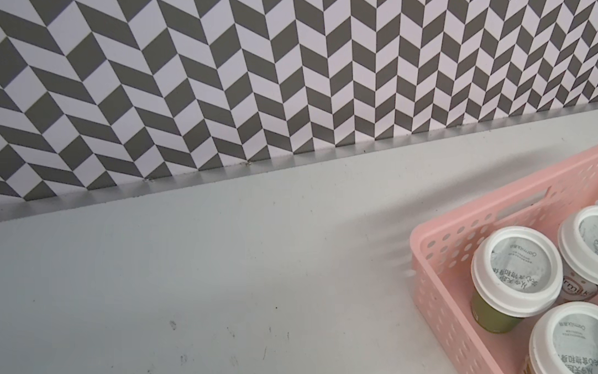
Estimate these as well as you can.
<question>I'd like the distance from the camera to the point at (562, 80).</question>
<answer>46.9 centimetres</answer>
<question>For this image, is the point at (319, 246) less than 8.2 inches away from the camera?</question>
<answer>no</answer>
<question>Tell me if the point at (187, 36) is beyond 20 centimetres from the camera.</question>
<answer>yes</answer>
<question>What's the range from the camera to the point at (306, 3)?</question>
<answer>37.4 centimetres</answer>
